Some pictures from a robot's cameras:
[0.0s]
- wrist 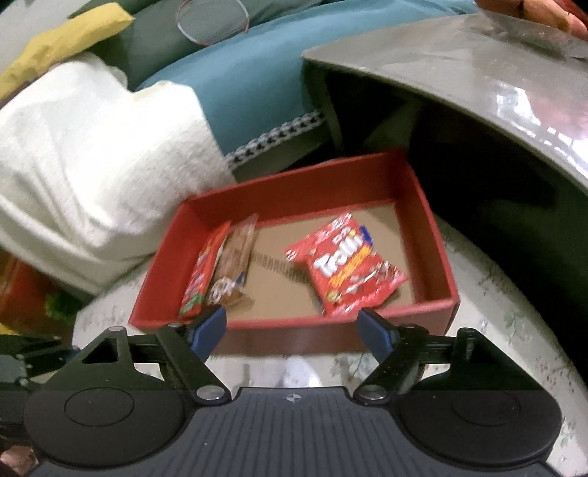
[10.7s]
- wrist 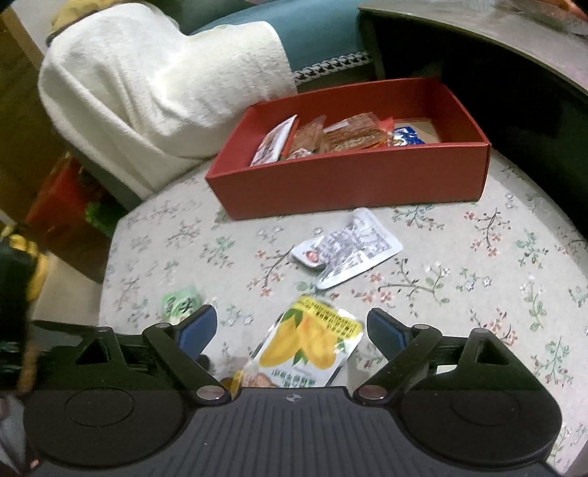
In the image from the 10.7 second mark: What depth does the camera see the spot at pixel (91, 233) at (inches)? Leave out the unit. 17.5
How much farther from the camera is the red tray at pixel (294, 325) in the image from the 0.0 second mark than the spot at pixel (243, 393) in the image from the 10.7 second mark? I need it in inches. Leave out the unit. 4.9
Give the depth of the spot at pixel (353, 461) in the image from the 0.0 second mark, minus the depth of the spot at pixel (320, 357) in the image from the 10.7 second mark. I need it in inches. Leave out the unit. -6.3
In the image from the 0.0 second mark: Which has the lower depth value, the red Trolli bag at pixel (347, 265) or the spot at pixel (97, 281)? red Trolli bag at pixel (347, 265)
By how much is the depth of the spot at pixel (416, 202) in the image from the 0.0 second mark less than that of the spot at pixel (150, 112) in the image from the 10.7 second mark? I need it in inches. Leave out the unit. 3.6
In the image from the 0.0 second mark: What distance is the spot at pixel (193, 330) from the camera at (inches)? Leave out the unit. 3.8
